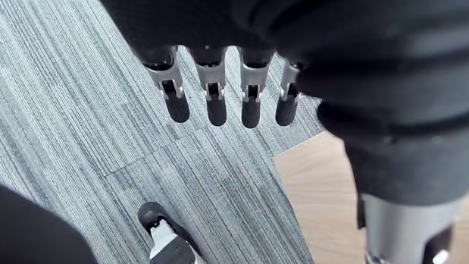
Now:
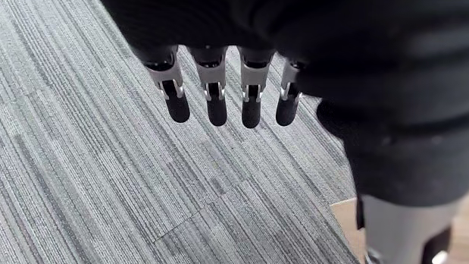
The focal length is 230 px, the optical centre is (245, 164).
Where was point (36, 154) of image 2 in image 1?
out of view
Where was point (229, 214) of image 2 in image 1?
[182, 158]
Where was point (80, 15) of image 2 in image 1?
out of view
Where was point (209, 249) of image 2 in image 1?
[159, 187]
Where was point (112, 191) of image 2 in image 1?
[64, 124]
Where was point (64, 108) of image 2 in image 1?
[15, 36]
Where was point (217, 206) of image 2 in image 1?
[171, 150]
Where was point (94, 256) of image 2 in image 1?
[44, 183]
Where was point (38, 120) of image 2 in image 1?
out of view
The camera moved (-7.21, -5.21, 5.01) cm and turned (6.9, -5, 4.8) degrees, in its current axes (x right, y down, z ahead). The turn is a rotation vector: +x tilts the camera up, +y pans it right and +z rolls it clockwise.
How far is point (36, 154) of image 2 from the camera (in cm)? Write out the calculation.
In image 1: out of view, so can't triangulate
Depth by eye ≈ 52.1 cm
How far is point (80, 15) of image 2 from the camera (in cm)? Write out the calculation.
In image 1: out of view, so can't triangulate
Depth by eye ≈ 65.1 cm
